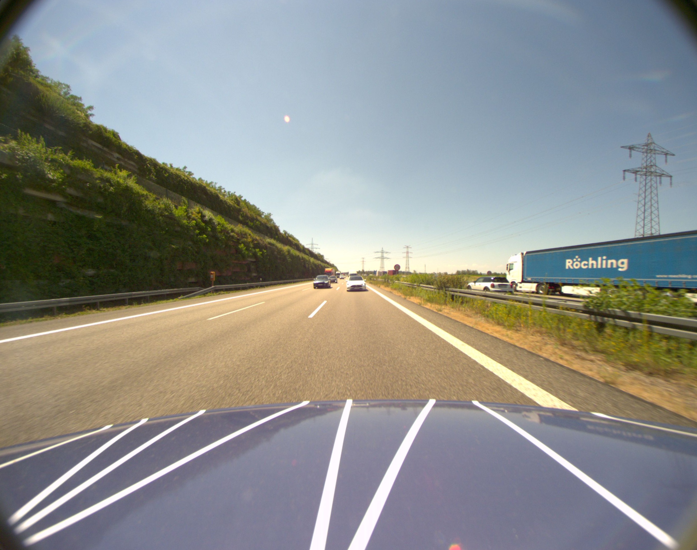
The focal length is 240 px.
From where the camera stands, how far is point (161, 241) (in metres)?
21.0

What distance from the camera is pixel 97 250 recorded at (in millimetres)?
14880

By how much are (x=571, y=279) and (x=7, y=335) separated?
98.1 feet

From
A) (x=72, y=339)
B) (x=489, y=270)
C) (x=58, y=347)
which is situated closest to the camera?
(x=58, y=347)

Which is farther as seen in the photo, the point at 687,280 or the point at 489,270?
the point at 489,270

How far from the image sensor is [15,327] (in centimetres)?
899

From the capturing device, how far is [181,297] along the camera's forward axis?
20376 millimetres

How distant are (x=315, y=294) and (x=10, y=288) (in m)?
15.9

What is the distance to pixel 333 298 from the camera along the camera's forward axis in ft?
56.6

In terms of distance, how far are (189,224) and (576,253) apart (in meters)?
34.3

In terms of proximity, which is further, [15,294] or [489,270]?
[489,270]

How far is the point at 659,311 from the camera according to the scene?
13.2ft

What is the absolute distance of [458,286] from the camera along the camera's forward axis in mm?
12421

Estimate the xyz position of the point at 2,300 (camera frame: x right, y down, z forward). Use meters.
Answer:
(-15.15, 0.99, 10.67)

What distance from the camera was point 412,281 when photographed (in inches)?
791

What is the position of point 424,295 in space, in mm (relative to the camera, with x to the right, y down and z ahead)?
(4346, 1062, 14336)

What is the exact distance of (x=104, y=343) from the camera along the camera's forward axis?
6.47 m

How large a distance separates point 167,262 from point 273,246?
3289 cm

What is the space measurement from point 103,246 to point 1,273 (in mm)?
4927

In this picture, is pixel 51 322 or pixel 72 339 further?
pixel 51 322

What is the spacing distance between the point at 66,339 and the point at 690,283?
84.5ft

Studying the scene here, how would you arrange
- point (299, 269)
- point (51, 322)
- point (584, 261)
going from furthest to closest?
1. point (299, 269)
2. point (584, 261)
3. point (51, 322)

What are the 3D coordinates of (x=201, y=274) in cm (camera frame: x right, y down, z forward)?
(-1538, -32, 2532)
